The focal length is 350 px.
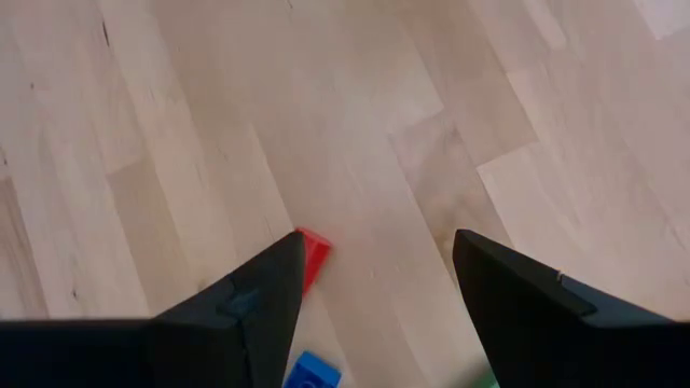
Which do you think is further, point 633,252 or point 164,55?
point 164,55

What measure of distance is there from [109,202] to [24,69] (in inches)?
6.44

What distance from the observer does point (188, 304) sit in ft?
0.211

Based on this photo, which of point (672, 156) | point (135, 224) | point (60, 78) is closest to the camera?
point (672, 156)

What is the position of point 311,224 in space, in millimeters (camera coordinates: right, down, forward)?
(-25, 23, 268)

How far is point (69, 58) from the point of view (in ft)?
1.059

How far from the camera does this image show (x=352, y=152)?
10.48 inches

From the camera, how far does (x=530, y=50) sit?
0.247 m

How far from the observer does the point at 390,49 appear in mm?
267

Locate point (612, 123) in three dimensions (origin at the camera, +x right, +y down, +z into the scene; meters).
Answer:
(0.181, -0.048, 0.234)

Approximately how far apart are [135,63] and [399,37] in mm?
232

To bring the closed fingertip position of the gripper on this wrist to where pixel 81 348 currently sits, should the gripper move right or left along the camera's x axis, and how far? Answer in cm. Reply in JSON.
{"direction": "left", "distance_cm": 3.7}

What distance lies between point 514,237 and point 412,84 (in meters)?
0.132

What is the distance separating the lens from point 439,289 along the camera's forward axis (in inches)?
9.73

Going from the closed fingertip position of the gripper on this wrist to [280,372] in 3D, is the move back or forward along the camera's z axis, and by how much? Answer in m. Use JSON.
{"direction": "back", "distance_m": 0.026}

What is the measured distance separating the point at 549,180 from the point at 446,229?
7.7cm

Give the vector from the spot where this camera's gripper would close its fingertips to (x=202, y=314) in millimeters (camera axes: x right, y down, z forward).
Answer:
(-35, 2, -49)

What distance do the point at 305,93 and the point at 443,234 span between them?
15.1 centimetres

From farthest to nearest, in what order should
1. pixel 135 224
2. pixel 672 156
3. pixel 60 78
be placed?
pixel 60 78
pixel 135 224
pixel 672 156

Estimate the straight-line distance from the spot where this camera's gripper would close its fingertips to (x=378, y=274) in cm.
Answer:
15.3

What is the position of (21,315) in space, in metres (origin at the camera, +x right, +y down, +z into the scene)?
(-0.288, 0.108, 0.310)

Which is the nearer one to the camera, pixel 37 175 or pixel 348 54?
pixel 348 54

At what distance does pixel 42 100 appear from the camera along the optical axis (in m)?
0.324

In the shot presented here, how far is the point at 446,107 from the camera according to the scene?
0.256m

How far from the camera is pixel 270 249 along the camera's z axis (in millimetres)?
92

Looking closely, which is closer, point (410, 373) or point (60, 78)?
point (410, 373)

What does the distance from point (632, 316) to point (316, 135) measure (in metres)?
0.235
